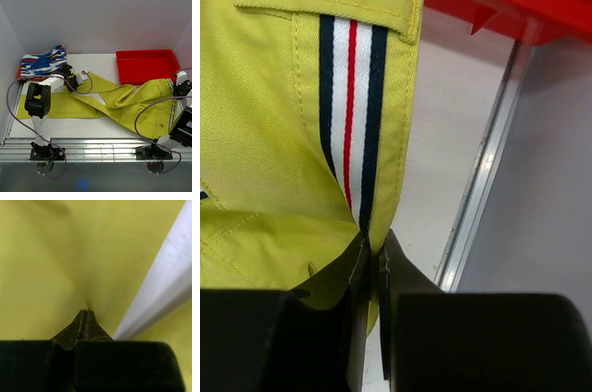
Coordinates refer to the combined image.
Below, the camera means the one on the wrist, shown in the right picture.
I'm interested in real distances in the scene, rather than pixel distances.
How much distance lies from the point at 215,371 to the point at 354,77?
3.39 inches

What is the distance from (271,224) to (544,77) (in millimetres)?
242

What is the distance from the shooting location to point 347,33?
9.2 cm

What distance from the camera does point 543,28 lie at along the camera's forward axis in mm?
211

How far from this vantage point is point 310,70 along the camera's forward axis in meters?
0.100

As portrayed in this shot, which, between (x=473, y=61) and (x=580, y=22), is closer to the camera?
(x=580, y=22)

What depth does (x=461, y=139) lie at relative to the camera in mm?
255

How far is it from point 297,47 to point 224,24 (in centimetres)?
2.6

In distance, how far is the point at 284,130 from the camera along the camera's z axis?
4.65 inches

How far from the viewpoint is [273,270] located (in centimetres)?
18.4

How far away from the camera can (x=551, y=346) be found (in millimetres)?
31

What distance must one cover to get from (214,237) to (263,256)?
2.9 cm

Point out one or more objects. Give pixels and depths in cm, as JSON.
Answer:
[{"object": "metal rail", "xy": [480, 188], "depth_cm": 28.0}]

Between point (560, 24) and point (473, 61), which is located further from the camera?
point (473, 61)

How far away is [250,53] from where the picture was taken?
4.17 inches

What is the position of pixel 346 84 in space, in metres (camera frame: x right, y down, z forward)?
(-0.015, -0.034, 0.098)

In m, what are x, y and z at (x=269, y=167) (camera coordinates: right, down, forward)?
(-0.049, -0.011, 0.123)

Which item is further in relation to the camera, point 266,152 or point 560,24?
point 560,24
